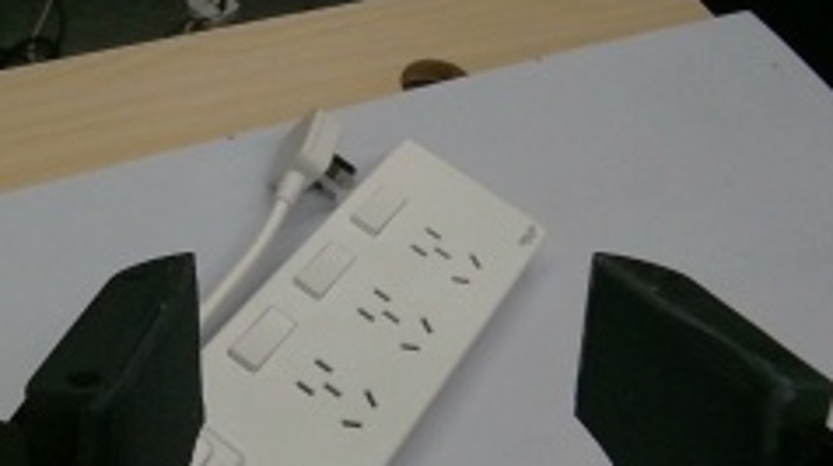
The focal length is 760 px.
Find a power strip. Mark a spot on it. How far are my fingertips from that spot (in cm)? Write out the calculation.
Where the fingertips would meet: pixel (410, 318), depth ≈ 11.2 cm
Power strip: pixel (362, 338), depth ≈ 31.8 cm
Ahead = object depth - fingertip depth = 31.8 - 11.2 = 20.6 cm
Right of the fingertips ≈ -0.2 cm
Down from the fingertips ≈ 1.2 cm
Distance = √(ahead² + right² + down²) = √(20.6² + (-0.2)² + 1.2²) = 20.6 cm
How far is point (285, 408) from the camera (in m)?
0.296
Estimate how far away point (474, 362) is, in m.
0.347
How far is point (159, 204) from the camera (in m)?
0.364
